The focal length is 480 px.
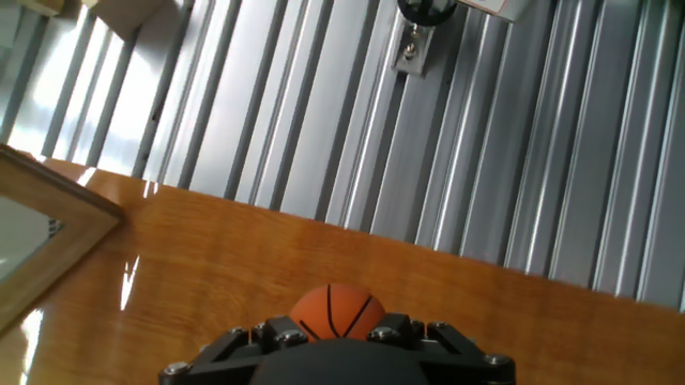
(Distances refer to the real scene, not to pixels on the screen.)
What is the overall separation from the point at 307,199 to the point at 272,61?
0.125 meters

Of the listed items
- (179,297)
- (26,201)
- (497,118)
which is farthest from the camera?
(497,118)

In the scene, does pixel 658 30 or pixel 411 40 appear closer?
pixel 411 40

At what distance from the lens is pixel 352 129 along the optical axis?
0.416m

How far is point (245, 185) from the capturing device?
408 millimetres

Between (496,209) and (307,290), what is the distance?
0.173m

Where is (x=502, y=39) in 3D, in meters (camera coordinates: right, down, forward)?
(0.138, -0.132, 0.429)

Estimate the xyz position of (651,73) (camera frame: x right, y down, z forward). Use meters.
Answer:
(0.270, -0.102, 0.429)

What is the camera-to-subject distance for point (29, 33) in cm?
41.5

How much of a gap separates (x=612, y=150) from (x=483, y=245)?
0.464 ft

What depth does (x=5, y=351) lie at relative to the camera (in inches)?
15.03

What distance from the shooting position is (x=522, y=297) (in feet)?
1.314

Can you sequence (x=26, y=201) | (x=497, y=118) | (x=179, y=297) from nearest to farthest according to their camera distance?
(x=26, y=201) → (x=179, y=297) → (x=497, y=118)

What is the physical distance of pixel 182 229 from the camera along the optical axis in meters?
0.398

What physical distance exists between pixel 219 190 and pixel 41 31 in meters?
0.208

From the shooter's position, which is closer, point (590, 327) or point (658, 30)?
point (590, 327)

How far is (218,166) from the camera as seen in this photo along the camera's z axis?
0.408 meters

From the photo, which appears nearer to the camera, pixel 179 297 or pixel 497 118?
pixel 179 297

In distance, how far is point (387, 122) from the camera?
0.420m

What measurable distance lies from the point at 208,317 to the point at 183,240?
0.065 m

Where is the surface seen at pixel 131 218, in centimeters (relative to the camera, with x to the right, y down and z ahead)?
(-17.6, 2.5, 39.7)

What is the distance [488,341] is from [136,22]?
15.55 inches

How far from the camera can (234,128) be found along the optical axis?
0.413m
